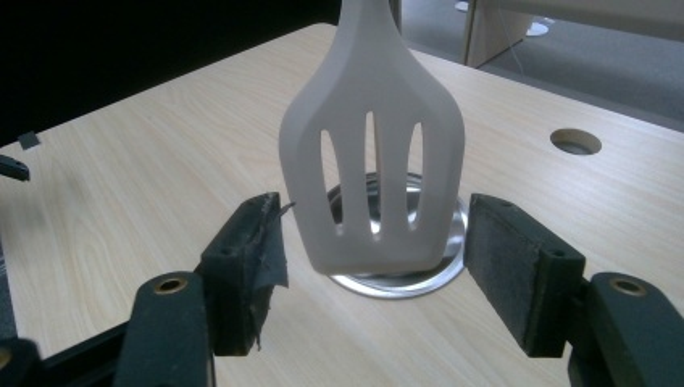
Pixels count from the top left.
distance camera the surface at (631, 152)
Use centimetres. 36.1
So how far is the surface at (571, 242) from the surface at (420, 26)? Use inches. 93.3
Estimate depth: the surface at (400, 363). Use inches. 9.2
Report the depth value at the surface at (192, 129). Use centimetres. 46.5
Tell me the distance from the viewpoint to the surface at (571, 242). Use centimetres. 28.9
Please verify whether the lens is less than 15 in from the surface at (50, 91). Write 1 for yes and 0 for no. 0
